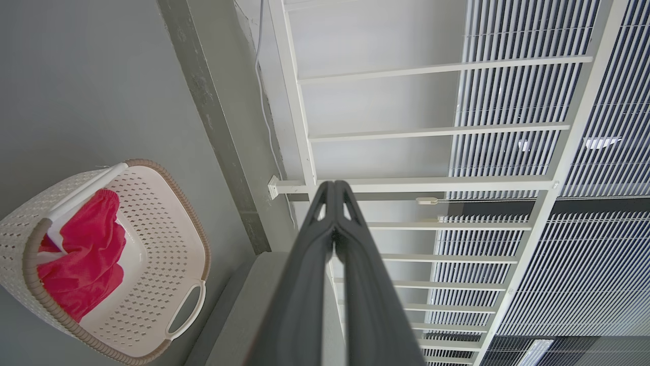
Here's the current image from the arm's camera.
What is the distance between the camera and the basket at pixel (152,243)?
about 51.1 centimeters
distance from camera to the surface at (282,247)?
about 110.4 centimeters
From the camera's point of view, which is nearer: the surface at (573,63) or the surface at (160,216)?
the surface at (160,216)
how far away is the surface at (65,230) from the camera in this shot
about 30.5 centimeters
How far off is the surface at (351,88) from whoever took this picture?
about 99.1 centimeters
Which is farther out, the surface at (483,233) or the surface at (217,26)?
the surface at (483,233)
